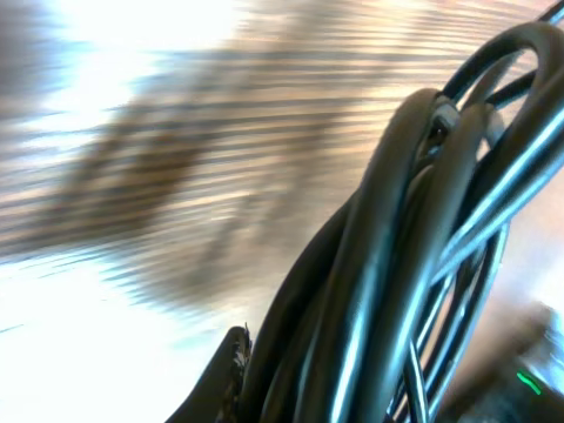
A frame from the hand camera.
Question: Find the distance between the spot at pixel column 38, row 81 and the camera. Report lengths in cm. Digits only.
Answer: 7.6

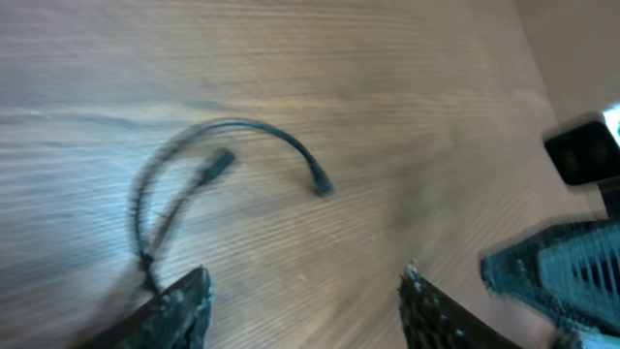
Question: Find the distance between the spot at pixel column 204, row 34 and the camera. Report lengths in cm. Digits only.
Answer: 22.0

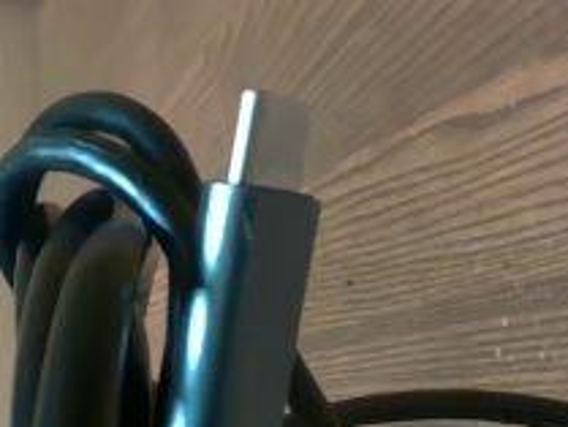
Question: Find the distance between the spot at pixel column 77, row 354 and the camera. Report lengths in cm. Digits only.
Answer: 7.7

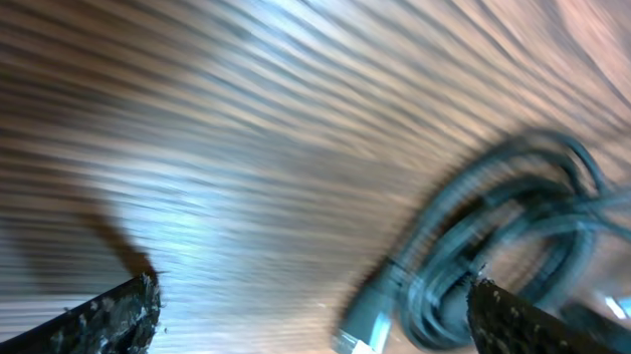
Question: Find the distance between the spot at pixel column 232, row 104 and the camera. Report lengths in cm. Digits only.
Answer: 8.0

